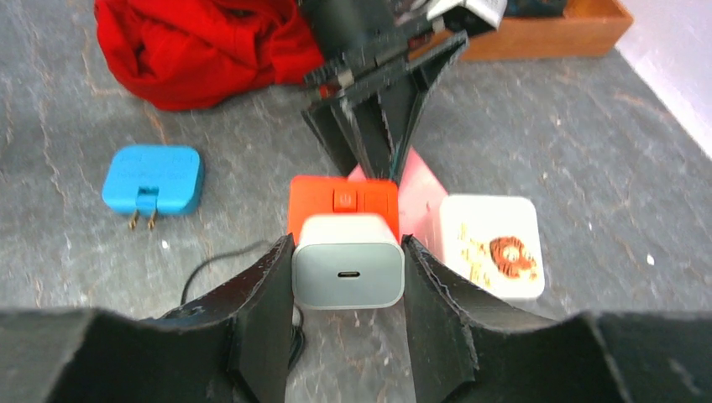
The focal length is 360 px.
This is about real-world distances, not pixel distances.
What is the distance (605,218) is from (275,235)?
29.4cm

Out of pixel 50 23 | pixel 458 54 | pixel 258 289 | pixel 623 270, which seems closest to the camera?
pixel 258 289

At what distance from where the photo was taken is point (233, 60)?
31.8cm

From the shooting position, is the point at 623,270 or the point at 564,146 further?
the point at 564,146

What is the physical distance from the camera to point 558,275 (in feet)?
0.963

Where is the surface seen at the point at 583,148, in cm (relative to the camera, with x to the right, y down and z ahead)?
(23.4, -5.6, 36.8)

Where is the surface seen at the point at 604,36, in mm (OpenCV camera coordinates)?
(294, -195, 422)

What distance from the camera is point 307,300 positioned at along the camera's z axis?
0.134 meters

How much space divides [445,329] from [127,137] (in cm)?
32.4

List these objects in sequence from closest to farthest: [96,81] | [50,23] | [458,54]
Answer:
1. [458,54]
2. [96,81]
3. [50,23]

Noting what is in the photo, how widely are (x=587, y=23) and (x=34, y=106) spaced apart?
0.555 meters

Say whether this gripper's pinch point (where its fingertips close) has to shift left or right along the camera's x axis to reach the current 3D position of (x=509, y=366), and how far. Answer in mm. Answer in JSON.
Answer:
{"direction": "right", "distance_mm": 24}

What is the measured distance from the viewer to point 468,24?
0.886ft

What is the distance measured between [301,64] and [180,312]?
290mm

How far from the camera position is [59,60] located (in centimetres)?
34.0

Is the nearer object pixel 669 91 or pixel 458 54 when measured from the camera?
pixel 458 54

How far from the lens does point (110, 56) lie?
274 millimetres

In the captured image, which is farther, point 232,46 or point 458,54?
point 232,46

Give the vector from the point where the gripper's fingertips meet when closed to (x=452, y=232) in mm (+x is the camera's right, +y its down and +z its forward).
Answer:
(55, -1, 46)

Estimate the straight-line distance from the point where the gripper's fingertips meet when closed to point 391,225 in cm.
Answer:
4.9

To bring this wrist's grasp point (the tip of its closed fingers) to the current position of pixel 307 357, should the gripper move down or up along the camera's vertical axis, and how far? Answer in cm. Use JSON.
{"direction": "down", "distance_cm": 8.6}

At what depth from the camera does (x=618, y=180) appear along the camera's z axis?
35.3 centimetres

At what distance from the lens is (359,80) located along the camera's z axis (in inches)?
8.84

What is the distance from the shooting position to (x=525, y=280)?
192 millimetres

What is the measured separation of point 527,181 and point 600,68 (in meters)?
0.225

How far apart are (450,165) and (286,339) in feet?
0.844

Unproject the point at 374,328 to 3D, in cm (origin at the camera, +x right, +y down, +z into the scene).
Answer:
(1.4, 8.9, 25.5)
